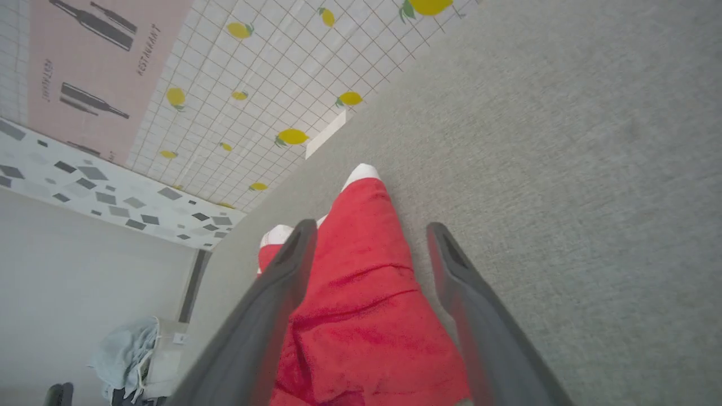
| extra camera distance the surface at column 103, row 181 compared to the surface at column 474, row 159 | 97.8 cm |
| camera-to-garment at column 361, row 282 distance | 16.7 cm |
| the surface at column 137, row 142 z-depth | 100.9 cm |
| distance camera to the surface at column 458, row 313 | 7.9 cm |
